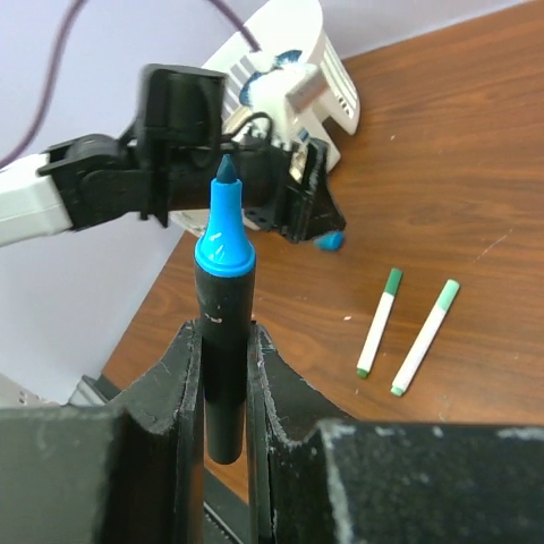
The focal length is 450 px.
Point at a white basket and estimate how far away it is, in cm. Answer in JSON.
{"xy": [283, 25], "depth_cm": 74.4}
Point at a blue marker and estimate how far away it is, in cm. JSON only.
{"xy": [223, 252], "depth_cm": 11.0}
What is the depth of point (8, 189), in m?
0.334
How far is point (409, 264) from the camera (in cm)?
47.9
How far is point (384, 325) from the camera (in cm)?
46.0
